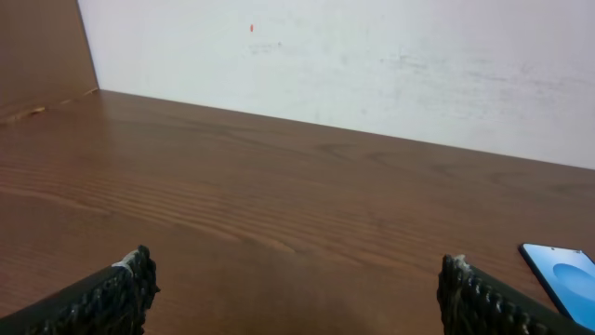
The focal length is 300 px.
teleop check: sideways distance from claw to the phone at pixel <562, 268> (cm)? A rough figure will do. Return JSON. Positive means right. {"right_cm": 29}
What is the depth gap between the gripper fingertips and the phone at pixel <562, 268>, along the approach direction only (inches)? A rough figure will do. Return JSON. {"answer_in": 7}
